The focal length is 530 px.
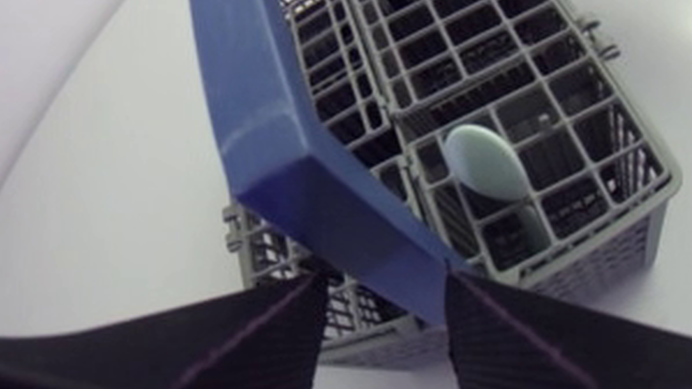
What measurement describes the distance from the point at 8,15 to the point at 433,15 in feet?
1.94

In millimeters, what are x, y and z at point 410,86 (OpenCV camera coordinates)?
(23, -39, 186)

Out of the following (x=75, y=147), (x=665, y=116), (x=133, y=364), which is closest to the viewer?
(x=133, y=364)

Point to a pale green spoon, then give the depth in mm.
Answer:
(482, 165), 159 mm

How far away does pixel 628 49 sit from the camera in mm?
262

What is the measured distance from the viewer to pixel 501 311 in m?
0.08

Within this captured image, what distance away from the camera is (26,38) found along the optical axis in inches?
22.20

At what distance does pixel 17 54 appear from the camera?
0.57 metres

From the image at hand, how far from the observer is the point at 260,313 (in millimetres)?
77

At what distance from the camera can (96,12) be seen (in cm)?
61.0

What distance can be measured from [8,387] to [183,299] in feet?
1.15

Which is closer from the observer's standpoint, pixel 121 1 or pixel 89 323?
pixel 89 323

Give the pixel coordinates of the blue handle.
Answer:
(246, 45)

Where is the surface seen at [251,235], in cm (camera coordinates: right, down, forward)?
(-3.7, 1.6, 20.4)

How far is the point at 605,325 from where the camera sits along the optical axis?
0.06 meters

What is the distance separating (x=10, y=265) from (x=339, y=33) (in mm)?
546

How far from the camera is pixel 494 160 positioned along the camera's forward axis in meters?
0.16

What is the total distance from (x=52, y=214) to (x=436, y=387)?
460mm
